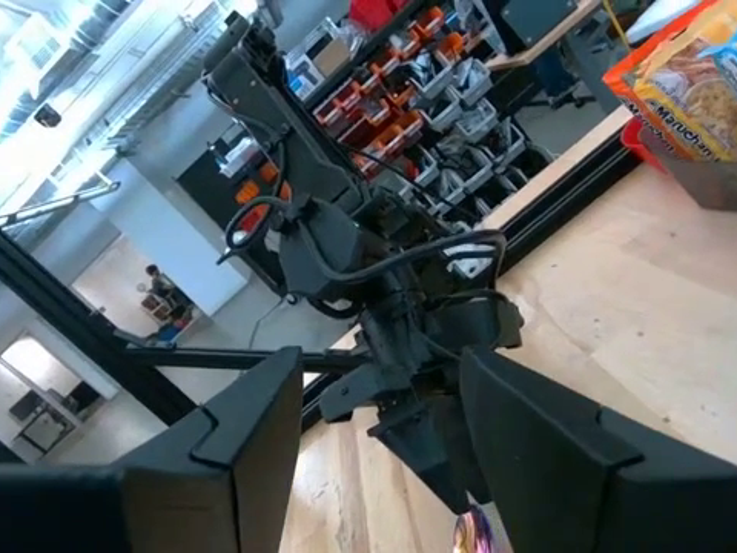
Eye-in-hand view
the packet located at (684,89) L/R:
right
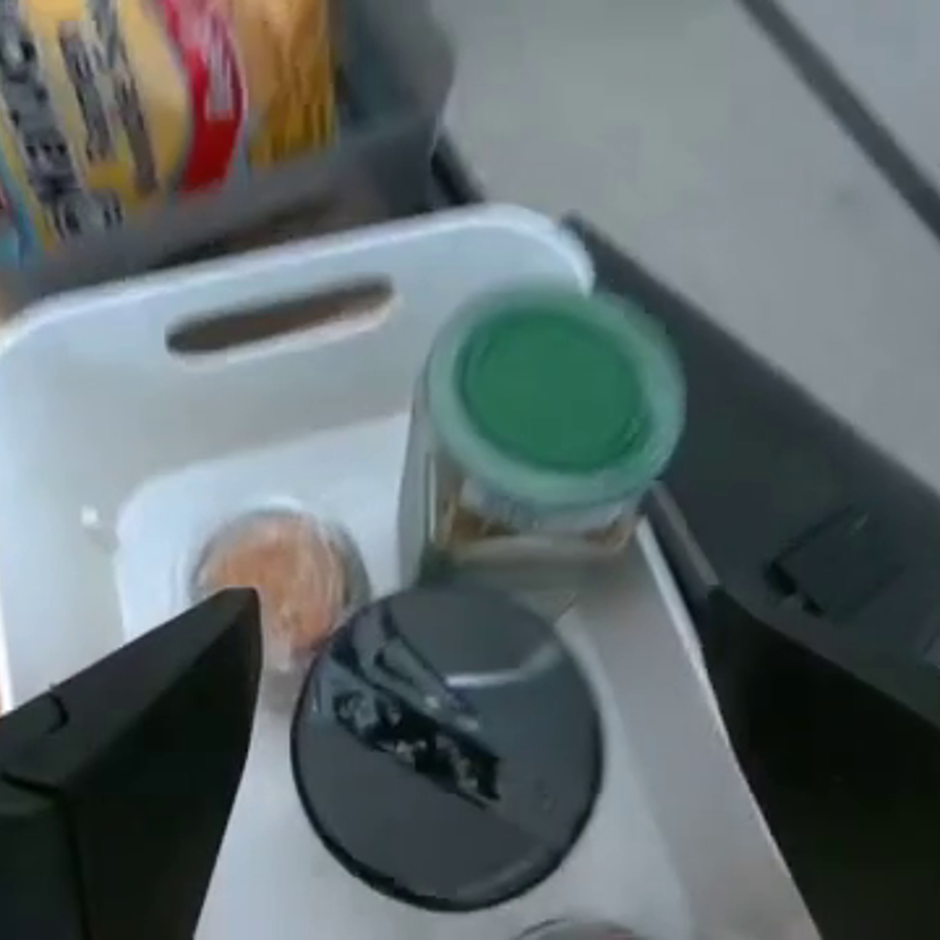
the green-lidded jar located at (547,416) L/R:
right
